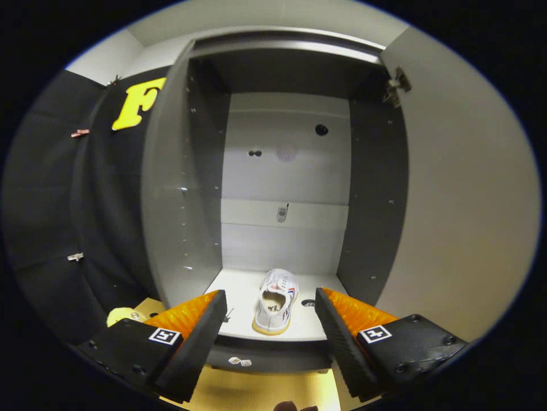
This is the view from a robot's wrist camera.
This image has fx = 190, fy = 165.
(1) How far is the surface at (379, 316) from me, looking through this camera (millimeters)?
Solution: 81 millimetres
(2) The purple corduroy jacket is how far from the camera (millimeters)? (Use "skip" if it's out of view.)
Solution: skip
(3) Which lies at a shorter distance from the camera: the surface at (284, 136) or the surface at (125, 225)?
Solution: The surface at (284, 136)
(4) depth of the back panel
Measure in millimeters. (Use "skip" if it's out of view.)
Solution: 469 millimetres
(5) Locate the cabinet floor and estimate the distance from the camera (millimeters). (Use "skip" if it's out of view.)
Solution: (241, 297), 357 millimetres
